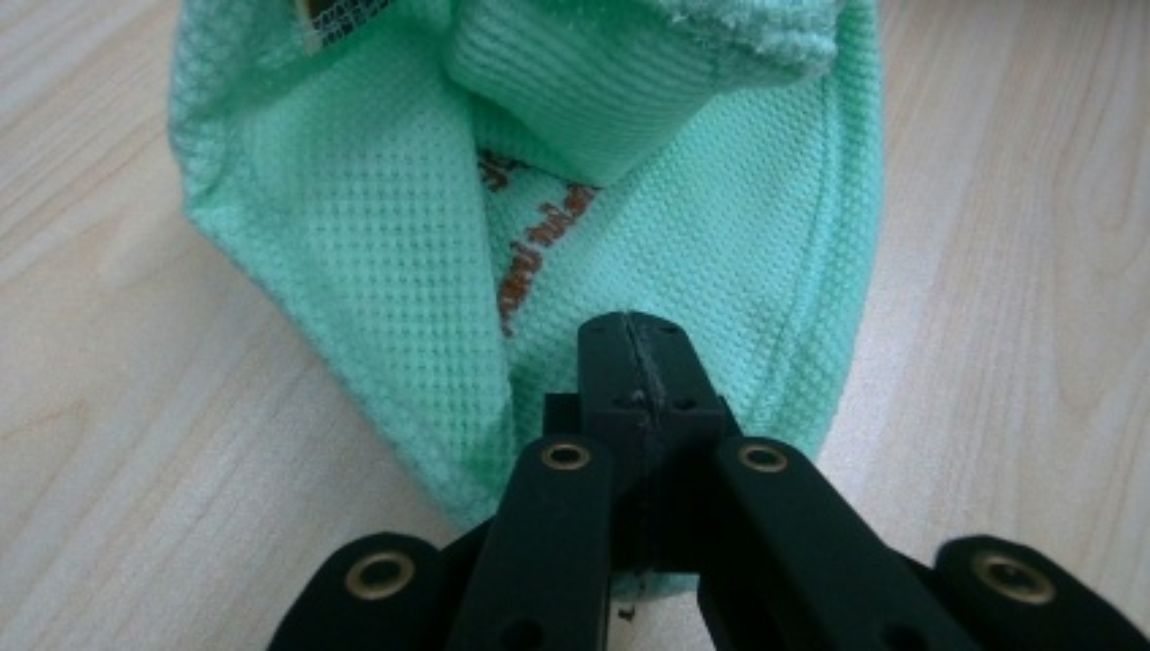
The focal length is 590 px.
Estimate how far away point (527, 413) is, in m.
0.092
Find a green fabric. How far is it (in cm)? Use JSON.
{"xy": [408, 272], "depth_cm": 9.1}
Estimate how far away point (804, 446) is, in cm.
9.6
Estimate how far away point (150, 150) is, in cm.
12.0
